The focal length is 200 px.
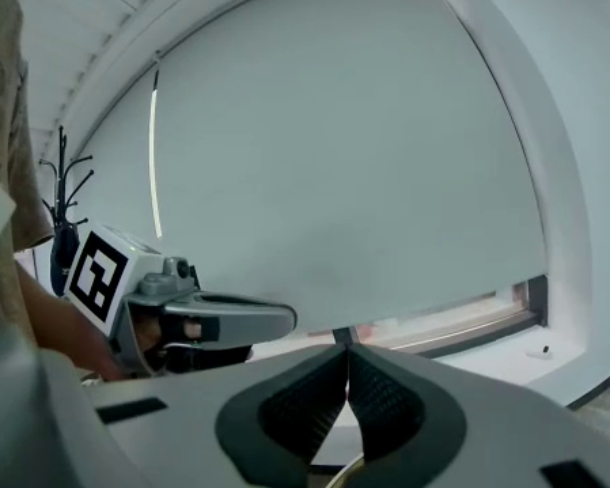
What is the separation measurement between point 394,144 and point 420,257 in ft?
1.347

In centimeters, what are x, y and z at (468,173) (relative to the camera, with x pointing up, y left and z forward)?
(25.5, -55.2, 54.7)

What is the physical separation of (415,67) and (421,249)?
0.721 m

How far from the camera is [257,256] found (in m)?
0.831

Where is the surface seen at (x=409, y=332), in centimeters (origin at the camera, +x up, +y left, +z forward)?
(-46.2, -51.9, 90.8)

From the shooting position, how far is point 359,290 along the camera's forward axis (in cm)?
70.2

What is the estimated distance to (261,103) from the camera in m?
0.794

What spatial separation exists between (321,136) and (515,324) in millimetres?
1159

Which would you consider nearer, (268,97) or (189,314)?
(189,314)

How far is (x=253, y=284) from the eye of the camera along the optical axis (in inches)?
33.34

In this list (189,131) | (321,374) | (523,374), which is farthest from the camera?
(189,131)

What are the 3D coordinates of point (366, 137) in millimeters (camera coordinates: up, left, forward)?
(382, -204, 662)

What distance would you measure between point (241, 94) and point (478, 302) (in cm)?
158.4

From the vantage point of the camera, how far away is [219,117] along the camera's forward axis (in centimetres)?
87.0

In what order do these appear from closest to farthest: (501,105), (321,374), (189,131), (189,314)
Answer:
(321,374), (189,314), (501,105), (189,131)

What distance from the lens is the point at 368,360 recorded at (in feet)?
0.261

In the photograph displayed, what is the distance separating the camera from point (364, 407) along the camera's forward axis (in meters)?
0.080

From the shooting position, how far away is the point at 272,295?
820mm

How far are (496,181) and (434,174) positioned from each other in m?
0.245

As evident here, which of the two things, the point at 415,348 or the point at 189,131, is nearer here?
the point at 415,348

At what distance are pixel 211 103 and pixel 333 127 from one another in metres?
0.645

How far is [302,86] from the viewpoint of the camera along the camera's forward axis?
0.730 m
